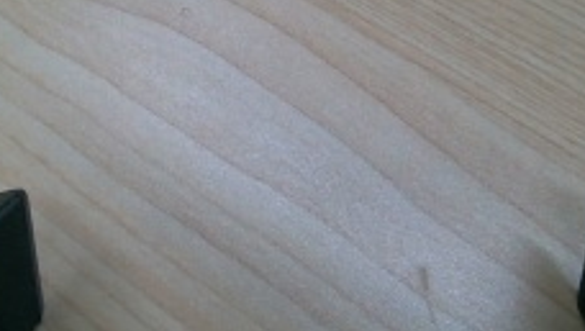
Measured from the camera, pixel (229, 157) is 4.3 in away.
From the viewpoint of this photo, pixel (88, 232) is 4.0 in away.
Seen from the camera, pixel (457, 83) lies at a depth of 4.7 in.
